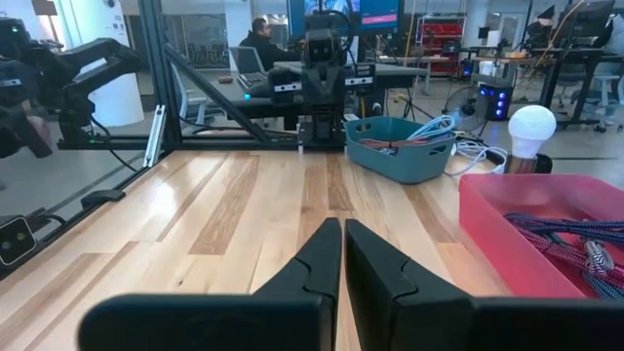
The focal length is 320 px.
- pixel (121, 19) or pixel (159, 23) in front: pixel (159, 23)
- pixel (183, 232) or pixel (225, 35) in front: pixel (183, 232)
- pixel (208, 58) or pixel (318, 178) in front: pixel (318, 178)
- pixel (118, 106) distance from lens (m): 3.8
